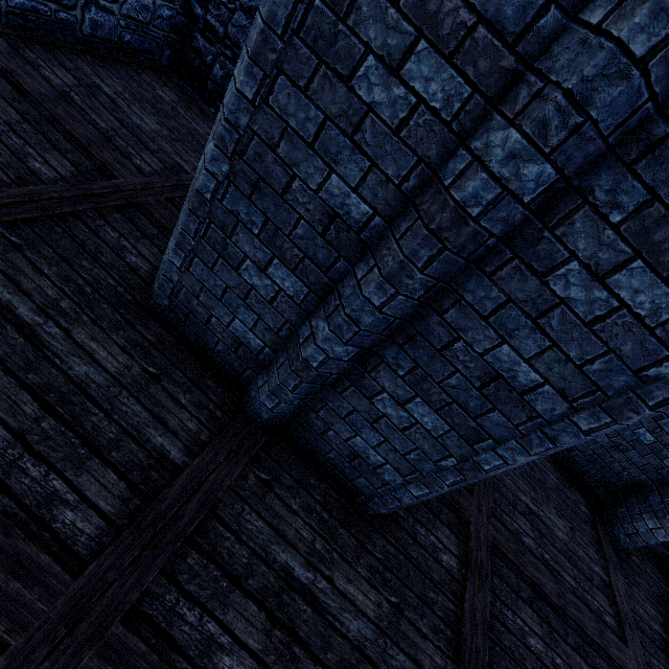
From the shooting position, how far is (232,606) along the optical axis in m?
2.33

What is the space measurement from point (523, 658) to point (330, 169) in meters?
5.03

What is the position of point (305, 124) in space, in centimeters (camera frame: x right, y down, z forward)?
(-17, -125, 199)

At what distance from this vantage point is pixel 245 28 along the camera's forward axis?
6008 mm

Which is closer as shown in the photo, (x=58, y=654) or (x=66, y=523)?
(x=58, y=654)

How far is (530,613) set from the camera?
391 centimetres

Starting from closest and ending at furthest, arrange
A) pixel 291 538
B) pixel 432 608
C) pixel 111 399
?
1. pixel 111 399
2. pixel 291 538
3. pixel 432 608

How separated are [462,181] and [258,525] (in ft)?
9.34

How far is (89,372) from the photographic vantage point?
2650 mm

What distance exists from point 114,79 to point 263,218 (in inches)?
205

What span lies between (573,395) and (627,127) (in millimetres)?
1433

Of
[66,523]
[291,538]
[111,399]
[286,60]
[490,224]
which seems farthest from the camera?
[291,538]

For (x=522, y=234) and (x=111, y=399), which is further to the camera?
(x=111, y=399)

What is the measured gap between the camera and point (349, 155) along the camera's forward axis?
6.46ft

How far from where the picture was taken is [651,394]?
6.19 feet

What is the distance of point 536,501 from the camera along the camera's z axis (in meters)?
5.38

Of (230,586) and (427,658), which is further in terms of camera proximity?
(427,658)

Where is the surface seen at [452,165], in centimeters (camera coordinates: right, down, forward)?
(61, -88, 175)

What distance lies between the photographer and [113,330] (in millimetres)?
2955

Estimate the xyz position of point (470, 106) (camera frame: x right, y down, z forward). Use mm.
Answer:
(670, -1122, 1644)

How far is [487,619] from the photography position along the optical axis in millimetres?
3469

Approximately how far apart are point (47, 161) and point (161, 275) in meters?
2.05

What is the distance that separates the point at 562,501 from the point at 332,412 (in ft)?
17.9
